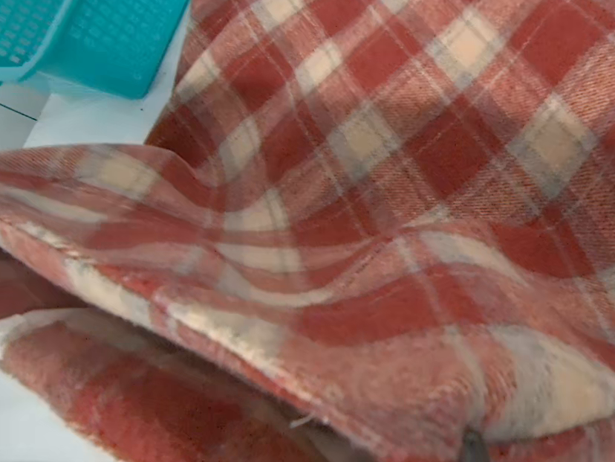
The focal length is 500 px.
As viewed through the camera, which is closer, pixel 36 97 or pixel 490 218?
pixel 490 218

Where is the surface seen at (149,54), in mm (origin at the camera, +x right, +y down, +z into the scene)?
(-150, -169, 546)

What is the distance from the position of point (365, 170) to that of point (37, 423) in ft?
1.146

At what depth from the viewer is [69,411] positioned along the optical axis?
5.94 inches

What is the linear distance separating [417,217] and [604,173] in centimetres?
10.6

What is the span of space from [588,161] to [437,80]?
0.114 meters

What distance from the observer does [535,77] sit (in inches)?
10.02

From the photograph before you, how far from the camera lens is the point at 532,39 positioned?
0.857 ft

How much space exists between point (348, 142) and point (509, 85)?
114 millimetres

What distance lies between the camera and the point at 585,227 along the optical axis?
21.6 cm

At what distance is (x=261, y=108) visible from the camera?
0.401 meters

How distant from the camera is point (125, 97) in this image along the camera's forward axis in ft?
1.782

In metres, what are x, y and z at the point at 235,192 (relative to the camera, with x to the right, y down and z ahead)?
(-0.047, -0.028, 0.385)

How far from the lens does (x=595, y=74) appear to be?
0.753ft

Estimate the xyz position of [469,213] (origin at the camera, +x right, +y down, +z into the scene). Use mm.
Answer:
(89, -9, 262)

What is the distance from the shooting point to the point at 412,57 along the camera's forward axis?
320 mm

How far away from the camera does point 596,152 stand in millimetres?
220

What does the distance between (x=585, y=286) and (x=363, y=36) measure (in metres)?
0.234

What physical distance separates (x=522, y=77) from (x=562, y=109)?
0.111 feet
